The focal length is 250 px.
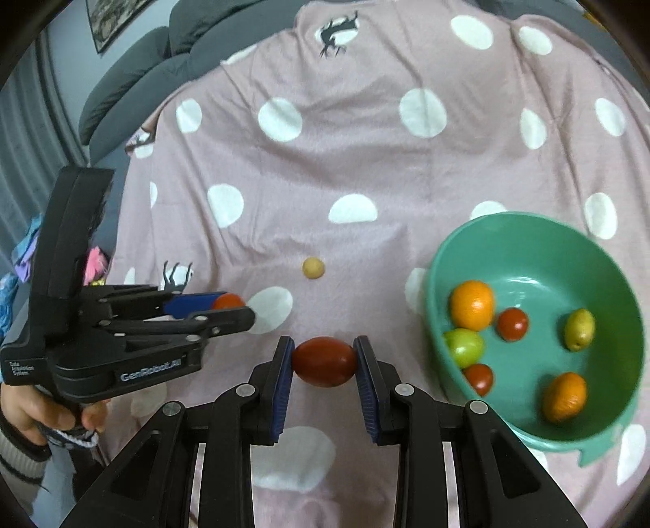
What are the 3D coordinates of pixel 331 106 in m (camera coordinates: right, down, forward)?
(0.010, -0.233, 0.281)

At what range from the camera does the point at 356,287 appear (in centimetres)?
27.4

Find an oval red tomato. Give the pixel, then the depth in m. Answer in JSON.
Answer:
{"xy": [324, 362], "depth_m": 0.103}

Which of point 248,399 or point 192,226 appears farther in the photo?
point 192,226

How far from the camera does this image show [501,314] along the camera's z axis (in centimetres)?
18.0

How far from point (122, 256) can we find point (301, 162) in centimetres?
43.3

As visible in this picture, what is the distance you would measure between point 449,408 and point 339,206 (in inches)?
12.73

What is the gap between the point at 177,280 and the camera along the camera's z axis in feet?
1.108

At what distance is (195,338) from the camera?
114 millimetres

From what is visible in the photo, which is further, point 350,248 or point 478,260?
point 350,248

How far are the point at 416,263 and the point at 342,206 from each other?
0.163m

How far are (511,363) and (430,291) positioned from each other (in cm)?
11.7

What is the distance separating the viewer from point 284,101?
0.943 feet

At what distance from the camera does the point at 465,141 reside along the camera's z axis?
276 millimetres

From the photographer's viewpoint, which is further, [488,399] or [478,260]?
[478,260]

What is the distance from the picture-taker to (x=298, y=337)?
9.96 inches

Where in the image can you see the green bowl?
(609,276)

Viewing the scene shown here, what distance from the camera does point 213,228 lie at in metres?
0.354

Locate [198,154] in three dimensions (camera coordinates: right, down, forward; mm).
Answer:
(-210, -207, 345)

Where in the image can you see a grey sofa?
(134, 77)
